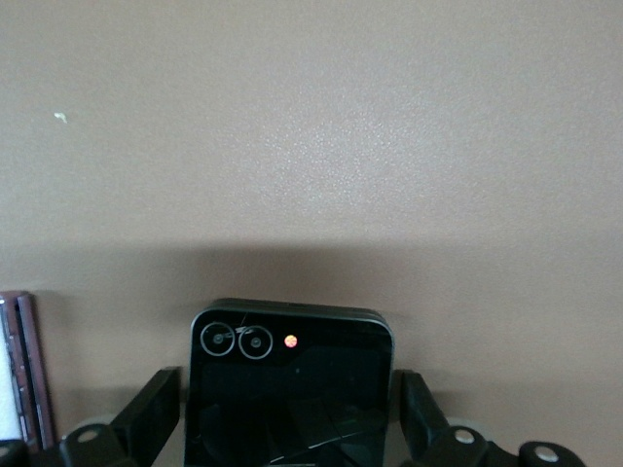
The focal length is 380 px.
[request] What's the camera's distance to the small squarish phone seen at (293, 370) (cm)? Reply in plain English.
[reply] 13.2cm.
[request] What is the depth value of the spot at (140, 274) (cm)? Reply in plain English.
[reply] 14.5cm or so.
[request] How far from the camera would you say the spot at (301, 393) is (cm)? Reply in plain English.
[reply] Its depth is about 13.2cm.
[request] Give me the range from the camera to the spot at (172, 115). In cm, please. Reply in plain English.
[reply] It's roughly 14.1cm from the lens.
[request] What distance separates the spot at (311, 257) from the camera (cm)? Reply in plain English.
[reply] 14.4cm, roughly.
